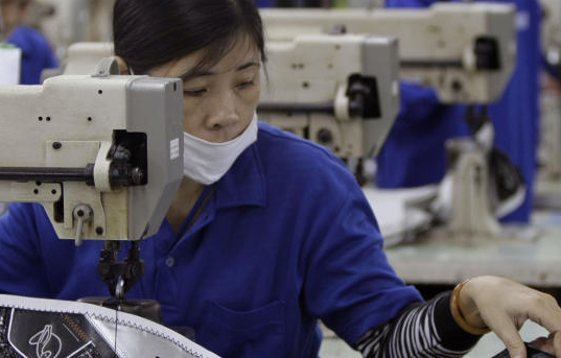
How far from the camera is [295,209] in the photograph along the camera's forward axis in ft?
6.62

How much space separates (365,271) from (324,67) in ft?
2.97

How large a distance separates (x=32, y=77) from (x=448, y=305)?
234 cm

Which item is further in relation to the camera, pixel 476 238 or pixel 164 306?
pixel 476 238

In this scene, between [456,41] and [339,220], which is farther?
[456,41]

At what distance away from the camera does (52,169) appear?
5.56 feet

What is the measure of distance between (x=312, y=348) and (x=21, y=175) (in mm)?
621

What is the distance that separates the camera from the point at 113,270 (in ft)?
5.57

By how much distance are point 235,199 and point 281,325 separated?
19 centimetres

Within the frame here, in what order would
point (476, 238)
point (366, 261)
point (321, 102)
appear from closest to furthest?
point (366, 261) < point (321, 102) < point (476, 238)

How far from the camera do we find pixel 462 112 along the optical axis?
13.5 ft

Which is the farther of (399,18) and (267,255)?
(399,18)

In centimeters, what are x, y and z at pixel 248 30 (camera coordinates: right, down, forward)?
(-4, -20, 194)

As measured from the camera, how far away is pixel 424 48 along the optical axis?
10.9 ft

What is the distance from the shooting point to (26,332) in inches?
67.9

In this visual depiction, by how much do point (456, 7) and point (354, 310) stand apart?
1.48 m

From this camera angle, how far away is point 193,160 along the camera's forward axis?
194 centimetres

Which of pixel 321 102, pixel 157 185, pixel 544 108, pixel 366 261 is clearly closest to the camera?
pixel 157 185

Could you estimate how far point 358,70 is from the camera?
2.79 m

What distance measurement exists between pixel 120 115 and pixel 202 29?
0.91 feet

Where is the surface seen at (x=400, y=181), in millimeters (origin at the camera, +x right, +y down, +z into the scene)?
(356, 6, 4172)

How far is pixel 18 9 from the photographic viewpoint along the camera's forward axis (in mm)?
3743

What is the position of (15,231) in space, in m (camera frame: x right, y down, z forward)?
(-0.39, 0.08, 2.05)
